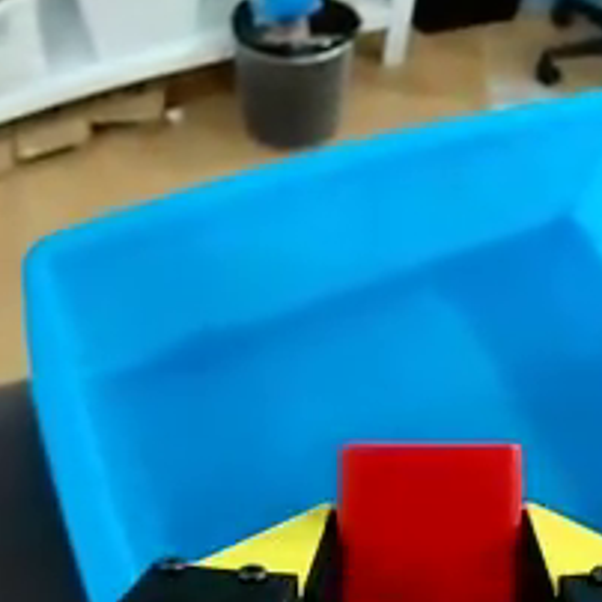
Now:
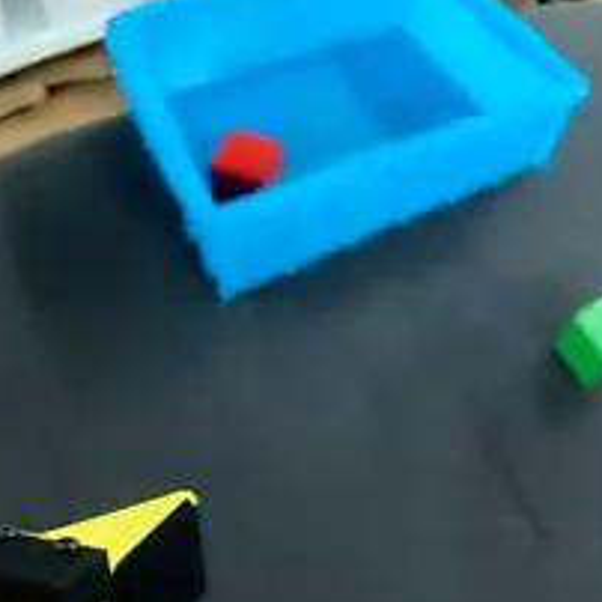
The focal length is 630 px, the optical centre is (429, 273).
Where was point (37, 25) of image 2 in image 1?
[83, 57]
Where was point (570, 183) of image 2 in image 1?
out of view
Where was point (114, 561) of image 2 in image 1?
on the gripper
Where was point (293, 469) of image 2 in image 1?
out of view
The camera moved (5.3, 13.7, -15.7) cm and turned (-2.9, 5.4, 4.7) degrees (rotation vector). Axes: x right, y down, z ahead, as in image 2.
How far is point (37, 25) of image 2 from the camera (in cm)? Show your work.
In image 1: (83, 57)
Lens distortion: too large to triangulate
Depth by eye ≈ 116.4 cm
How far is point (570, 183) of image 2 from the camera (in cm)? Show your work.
In image 1: out of view, so can't triangulate
Depth by eye ≈ 39.7 cm
